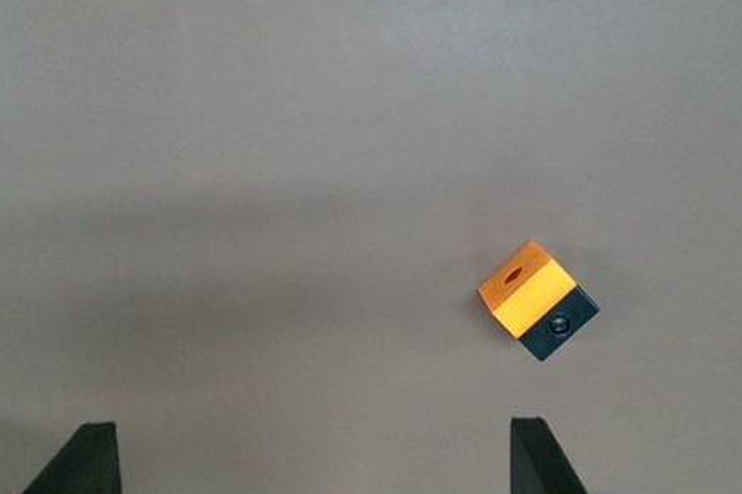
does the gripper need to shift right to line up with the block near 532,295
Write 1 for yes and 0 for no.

1

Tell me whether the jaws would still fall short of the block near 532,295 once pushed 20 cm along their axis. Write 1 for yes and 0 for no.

1

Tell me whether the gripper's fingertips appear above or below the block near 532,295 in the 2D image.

below

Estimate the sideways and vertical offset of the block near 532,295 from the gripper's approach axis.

right: 16.4 cm and down: 8.0 cm

